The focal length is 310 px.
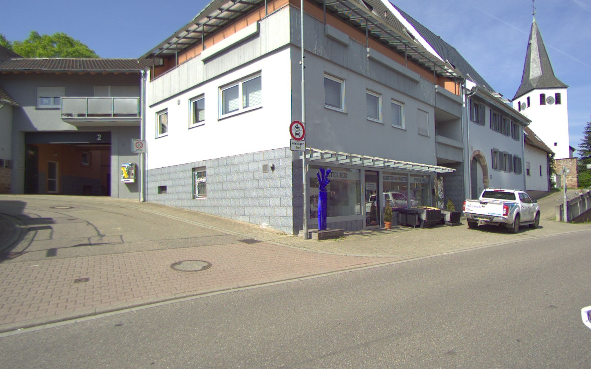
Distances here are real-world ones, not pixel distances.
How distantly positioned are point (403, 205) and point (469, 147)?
7685 millimetres

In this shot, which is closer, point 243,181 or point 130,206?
point 243,181

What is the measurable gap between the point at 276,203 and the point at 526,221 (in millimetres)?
13044

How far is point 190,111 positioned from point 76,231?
22.6 feet

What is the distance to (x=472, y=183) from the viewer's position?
70.9 feet

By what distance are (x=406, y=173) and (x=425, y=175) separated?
2.57 m

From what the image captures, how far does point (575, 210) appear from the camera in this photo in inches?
813

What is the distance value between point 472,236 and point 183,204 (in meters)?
11.7

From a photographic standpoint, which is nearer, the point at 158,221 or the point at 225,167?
the point at 158,221

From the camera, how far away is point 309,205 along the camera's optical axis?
32.9 feet

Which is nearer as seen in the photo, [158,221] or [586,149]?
[158,221]

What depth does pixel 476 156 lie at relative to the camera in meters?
21.6

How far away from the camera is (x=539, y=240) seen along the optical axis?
9.94m

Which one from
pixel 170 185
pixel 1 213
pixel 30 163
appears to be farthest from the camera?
pixel 30 163

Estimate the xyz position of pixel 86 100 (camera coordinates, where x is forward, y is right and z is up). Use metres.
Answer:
(16.08, -10.83, 4.18)

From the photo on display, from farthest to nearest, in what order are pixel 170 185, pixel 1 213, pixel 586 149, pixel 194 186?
1. pixel 586 149
2. pixel 170 185
3. pixel 194 186
4. pixel 1 213

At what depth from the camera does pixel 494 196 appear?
1390 cm

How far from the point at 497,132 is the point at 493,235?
16.0 metres

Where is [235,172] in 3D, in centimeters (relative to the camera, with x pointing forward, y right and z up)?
(1136, -220, 41)

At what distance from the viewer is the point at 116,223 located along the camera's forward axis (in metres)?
9.54

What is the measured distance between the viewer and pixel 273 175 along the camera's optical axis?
400 inches

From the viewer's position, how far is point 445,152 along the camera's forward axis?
56.8 ft

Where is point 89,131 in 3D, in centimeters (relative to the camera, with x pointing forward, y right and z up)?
(1726, -1149, 286)
